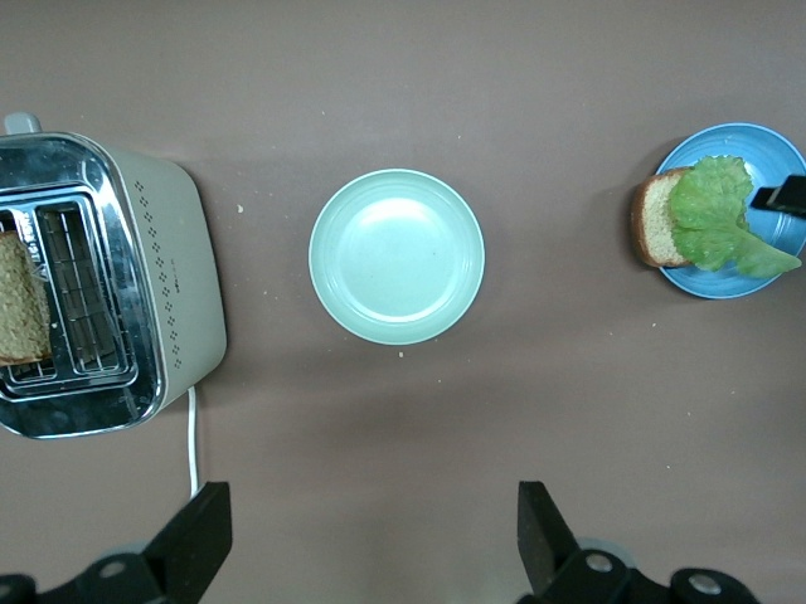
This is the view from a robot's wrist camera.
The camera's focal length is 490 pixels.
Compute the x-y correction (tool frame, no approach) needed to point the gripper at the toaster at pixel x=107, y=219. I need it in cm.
It needs 22.7 cm left and 11.2 cm up.
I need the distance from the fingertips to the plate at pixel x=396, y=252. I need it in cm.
Around 42.4 cm to the plate at pixel x=396, y=252.
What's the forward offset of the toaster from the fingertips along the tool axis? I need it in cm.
About 22.9 cm.
